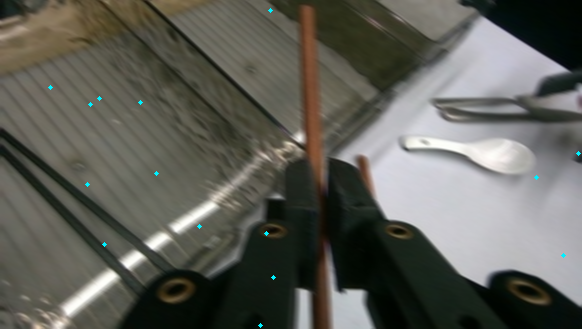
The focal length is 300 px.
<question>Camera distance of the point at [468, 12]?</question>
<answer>35.9 cm</answer>
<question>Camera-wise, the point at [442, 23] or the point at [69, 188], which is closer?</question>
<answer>The point at [69, 188]</answer>
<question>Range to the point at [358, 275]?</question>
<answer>8.0 cm</answer>
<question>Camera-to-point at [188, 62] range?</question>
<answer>22.5 cm</answer>
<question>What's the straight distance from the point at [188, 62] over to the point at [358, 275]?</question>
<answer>20.4 cm</answer>
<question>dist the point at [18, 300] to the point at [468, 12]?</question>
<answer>49.8 cm</answer>
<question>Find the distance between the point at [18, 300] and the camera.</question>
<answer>17.9 cm</answer>
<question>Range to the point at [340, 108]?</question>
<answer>30.9 cm</answer>
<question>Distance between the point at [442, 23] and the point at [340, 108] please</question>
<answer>20.5 cm</answer>
